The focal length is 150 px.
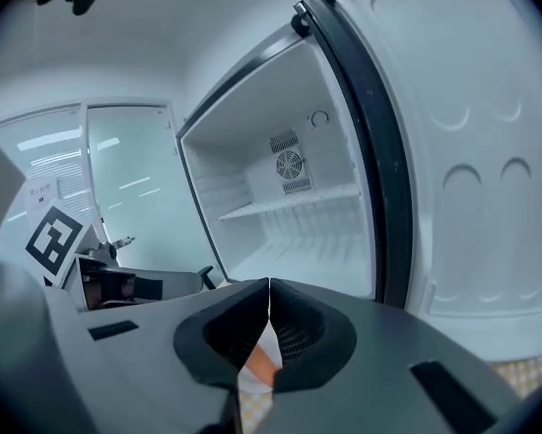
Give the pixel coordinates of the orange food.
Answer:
(261,365)

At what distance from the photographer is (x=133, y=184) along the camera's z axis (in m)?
1.115

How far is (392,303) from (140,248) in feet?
5.733

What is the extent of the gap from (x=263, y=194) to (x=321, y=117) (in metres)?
0.296

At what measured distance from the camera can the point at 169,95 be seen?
1.248 meters

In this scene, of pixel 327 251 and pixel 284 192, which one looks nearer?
pixel 327 251

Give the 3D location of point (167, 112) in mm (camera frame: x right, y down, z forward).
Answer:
(-1206, -1184, 1289)

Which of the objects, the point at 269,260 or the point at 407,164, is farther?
the point at 269,260

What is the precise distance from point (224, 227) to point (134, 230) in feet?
4.447

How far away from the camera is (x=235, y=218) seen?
455mm

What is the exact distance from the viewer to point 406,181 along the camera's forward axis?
0.103 meters

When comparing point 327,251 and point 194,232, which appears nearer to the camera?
point 327,251

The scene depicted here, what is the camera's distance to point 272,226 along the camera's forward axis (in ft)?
1.749

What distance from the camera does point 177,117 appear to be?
4.460 feet

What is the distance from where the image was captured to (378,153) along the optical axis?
11.0 centimetres

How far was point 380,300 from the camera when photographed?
17.0 centimetres

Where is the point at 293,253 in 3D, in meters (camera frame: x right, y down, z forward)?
(0.066, 0.110, 0.438)

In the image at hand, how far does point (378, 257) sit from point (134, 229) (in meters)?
1.719
